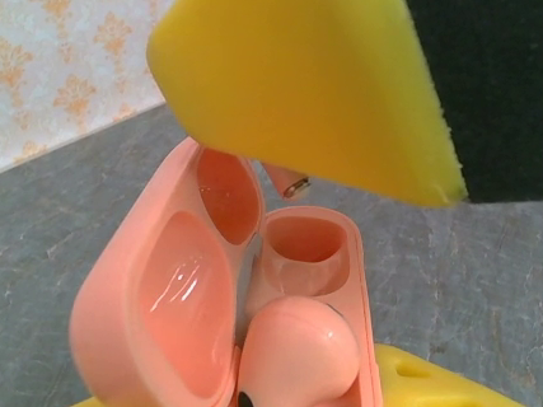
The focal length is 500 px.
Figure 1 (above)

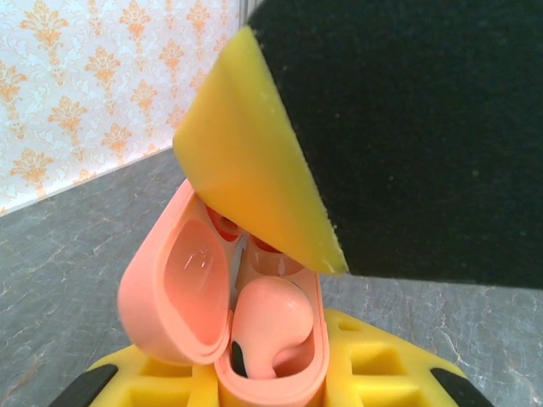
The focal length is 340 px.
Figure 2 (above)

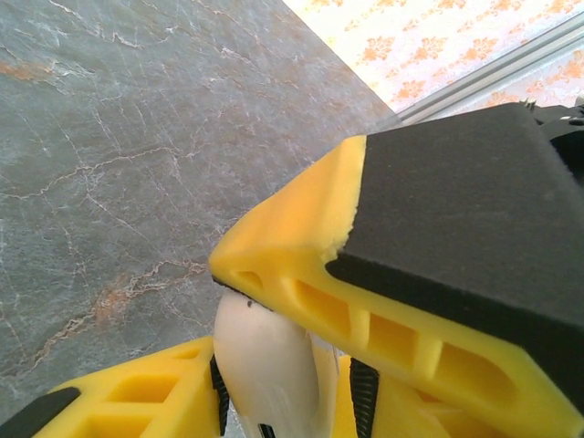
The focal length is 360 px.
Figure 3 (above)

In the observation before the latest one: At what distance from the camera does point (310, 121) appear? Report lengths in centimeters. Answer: 4.0
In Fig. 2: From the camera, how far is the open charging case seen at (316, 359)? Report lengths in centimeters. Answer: 6.1
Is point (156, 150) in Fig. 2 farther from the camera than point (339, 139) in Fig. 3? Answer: yes
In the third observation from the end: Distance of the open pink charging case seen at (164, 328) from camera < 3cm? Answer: no
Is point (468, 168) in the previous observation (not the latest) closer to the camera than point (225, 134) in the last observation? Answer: yes
